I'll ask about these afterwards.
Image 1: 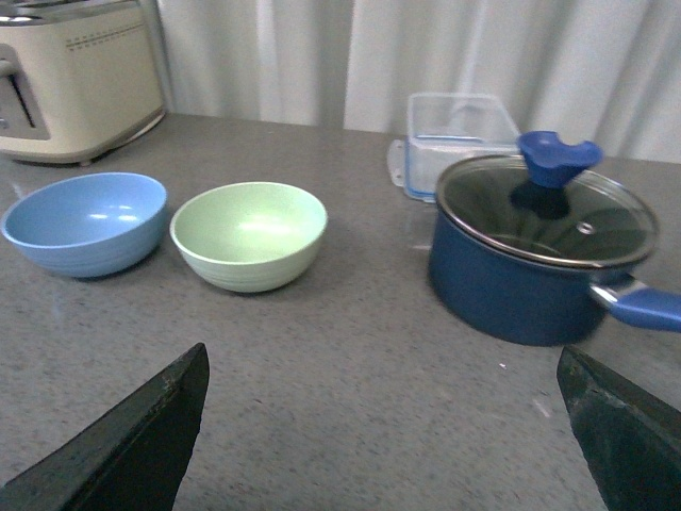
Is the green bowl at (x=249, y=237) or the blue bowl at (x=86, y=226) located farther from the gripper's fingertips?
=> blue bowl
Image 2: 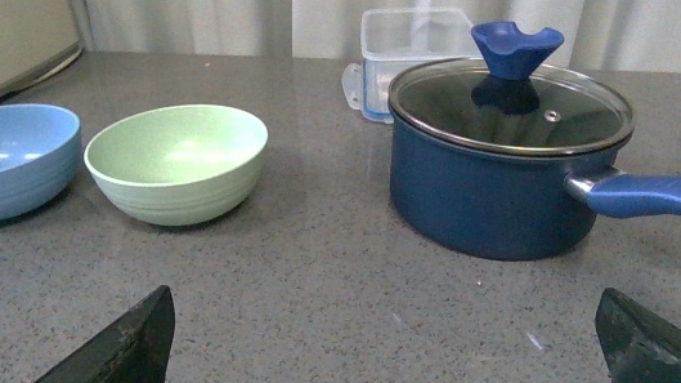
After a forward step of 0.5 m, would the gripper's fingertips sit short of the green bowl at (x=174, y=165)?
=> No.
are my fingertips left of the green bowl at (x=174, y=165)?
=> No.
